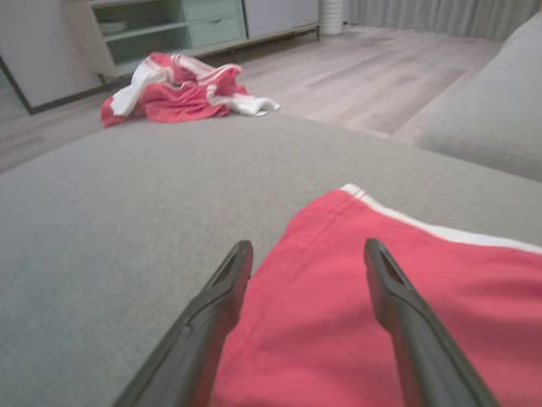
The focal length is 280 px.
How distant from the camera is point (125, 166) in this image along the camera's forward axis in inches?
14.11

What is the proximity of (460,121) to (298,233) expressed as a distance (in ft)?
1.480

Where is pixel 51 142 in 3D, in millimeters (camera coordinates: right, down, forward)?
(-1049, -288, 1454)

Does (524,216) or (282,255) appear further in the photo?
(524,216)

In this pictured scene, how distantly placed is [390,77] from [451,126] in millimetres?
1582

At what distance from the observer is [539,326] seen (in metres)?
0.096

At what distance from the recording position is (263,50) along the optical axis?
8.952 ft

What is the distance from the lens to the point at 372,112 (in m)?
1.379

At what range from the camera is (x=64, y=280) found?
0.760 feet

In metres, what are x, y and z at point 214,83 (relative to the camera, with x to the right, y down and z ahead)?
(-0.090, -0.192, 0.478)

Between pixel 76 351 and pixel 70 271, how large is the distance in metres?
0.078

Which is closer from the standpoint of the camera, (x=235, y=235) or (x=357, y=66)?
(x=235, y=235)

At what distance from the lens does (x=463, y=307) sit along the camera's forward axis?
104mm

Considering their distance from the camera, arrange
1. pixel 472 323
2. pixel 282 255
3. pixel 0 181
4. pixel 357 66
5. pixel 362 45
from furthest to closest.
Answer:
pixel 362 45
pixel 357 66
pixel 0 181
pixel 282 255
pixel 472 323

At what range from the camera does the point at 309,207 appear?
0.177 meters

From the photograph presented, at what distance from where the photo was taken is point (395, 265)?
86 mm

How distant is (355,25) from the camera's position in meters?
3.577

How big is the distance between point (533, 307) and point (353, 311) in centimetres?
7.8

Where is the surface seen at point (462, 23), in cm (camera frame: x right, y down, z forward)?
(200.3, -190.1, 277.7)

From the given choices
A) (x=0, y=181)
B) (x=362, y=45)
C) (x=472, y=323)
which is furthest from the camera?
(x=362, y=45)

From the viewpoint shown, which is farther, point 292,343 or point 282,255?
point 282,255

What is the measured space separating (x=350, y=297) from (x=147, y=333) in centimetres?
13.5

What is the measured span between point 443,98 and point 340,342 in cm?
171.4
